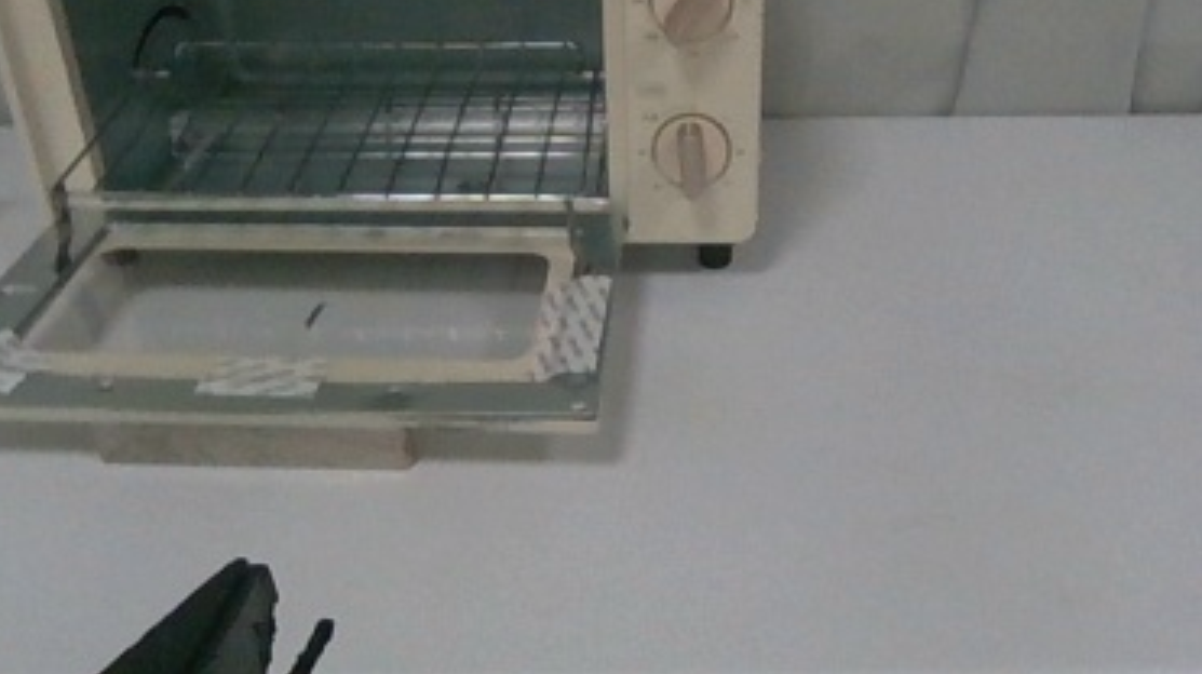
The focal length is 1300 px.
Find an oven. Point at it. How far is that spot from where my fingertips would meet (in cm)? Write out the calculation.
Where the fingertips would meet: at (741, 571), depth: about 10.0 cm
Oven: at (361, 69), depth: about 76.0 cm
Forward = object depth - fingertip depth = 76.0 - 10.0 = 66.0 cm
Right of the fingertips: about -17.2 cm
Down from the fingertips: about -14.7 cm
Total distance = sqrt(forward^2 + right^2 + down^2) = sqrt(66.0^2 + (-17.2)^2 + (-14.7)^2) = 69.8 cm
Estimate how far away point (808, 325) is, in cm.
63.3
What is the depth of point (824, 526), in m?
0.499
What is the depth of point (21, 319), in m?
0.562
